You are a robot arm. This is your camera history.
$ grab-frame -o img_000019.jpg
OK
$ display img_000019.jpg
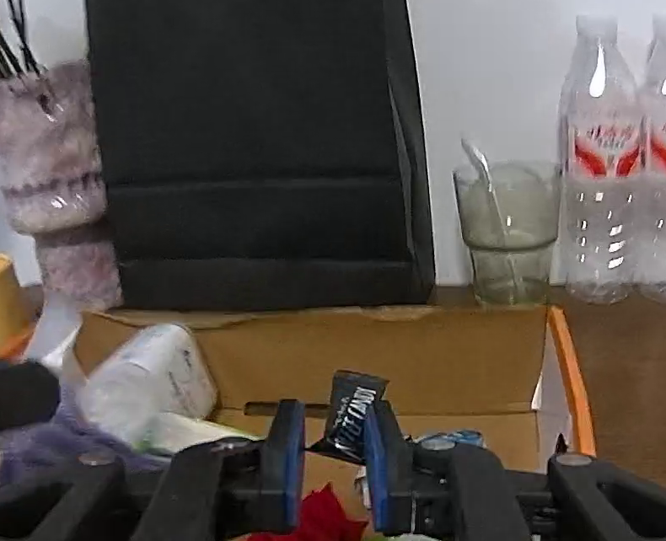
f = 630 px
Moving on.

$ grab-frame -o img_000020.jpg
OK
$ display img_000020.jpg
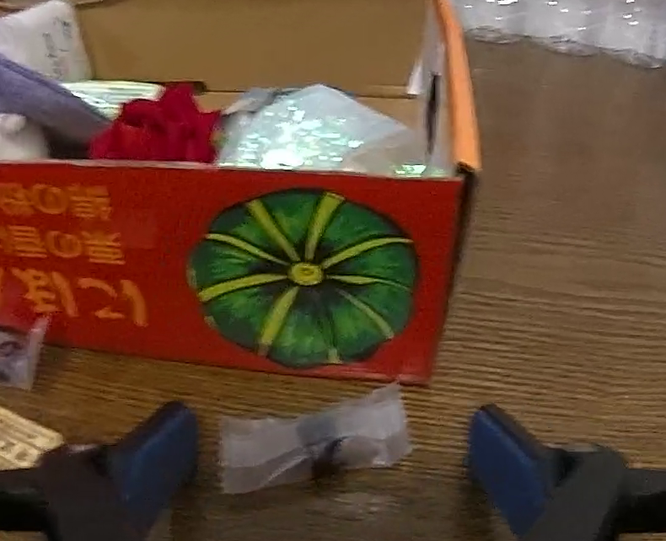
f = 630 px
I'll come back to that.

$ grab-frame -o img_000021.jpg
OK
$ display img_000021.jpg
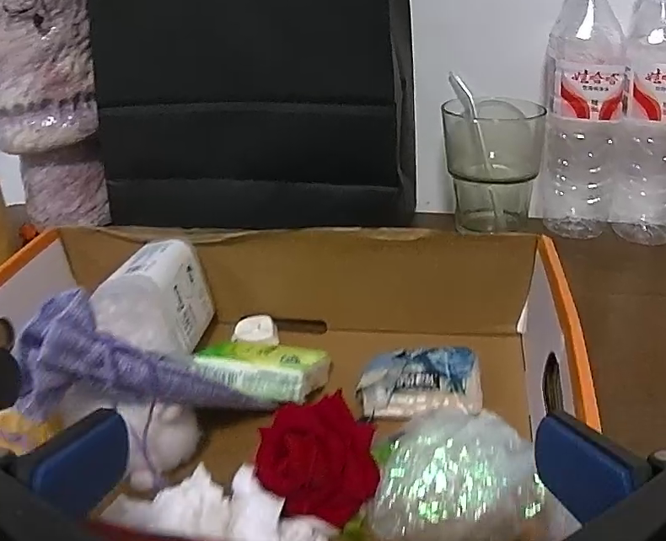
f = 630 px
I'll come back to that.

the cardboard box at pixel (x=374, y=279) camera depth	38 centimeters
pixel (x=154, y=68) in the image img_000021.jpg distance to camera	46 centimeters
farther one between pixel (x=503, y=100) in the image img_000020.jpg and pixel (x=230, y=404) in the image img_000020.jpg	Pixel (x=503, y=100) in the image img_000020.jpg
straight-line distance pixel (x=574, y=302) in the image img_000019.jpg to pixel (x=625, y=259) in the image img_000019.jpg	6 centimeters
